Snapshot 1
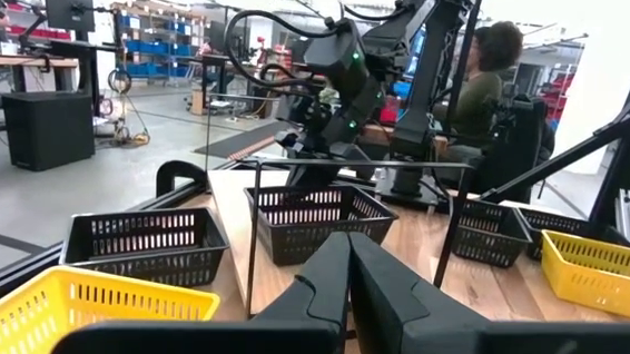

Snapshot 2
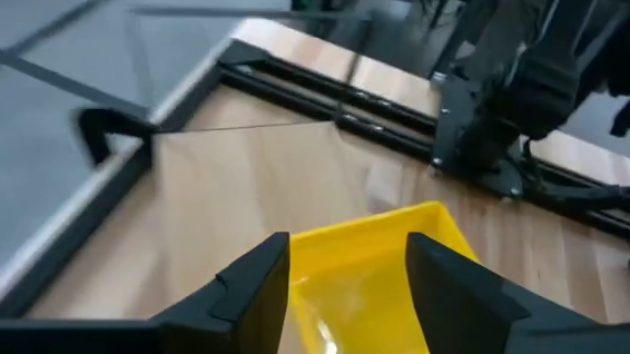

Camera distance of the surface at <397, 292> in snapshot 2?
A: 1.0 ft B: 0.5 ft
A
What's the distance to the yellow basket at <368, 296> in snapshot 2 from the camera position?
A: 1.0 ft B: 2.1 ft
A
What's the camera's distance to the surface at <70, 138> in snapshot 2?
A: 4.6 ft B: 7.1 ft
A
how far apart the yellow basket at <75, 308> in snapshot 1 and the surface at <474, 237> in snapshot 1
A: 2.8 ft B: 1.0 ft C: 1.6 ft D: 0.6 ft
C
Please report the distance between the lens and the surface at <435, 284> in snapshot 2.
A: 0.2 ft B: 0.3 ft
B
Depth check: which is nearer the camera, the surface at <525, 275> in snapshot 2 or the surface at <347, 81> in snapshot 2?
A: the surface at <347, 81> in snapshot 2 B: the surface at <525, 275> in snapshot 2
B
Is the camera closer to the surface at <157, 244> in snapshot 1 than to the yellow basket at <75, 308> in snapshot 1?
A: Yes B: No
B
